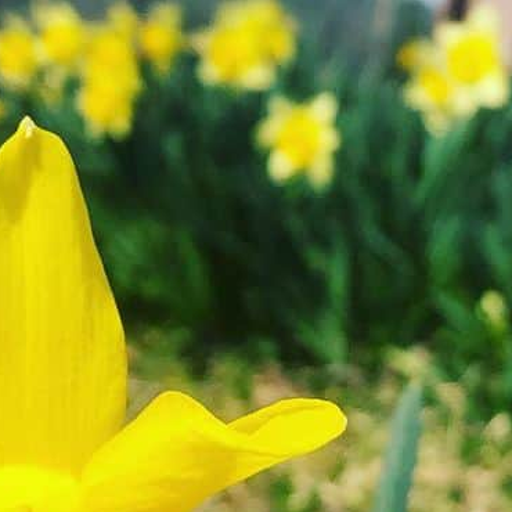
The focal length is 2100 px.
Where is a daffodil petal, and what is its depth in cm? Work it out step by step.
Position in the image: (35, 305)
Endpoints: (8, 141), (60, 465)
Size in the image = √((60 − 8)² + (465 − 141)²) = 328 px
Actual size ≈ 4.3 cm
Depth = focal length × actual size / size in the image = 2100 × 4.3 / 328 = 27.5 cm
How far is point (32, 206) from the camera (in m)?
0.272
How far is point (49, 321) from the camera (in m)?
0.269
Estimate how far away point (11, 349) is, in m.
0.270
